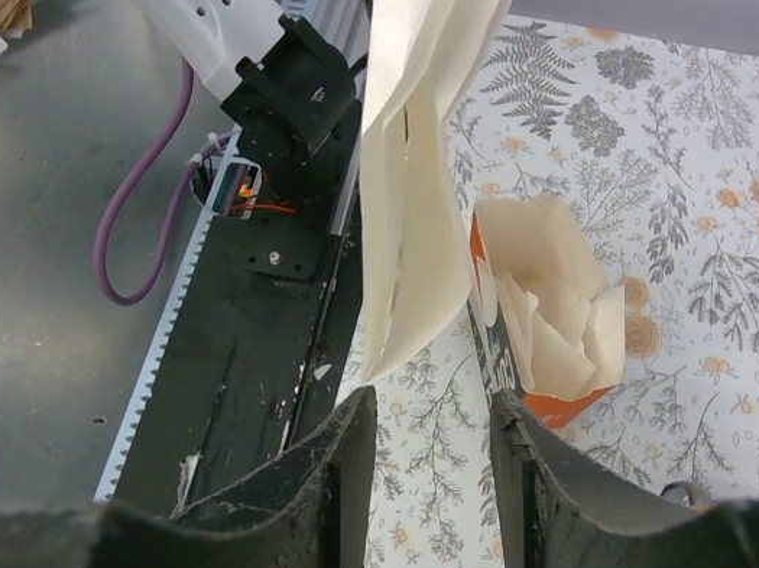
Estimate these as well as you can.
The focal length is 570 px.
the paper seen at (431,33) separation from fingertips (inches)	3.5
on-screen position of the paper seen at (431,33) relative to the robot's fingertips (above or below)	above
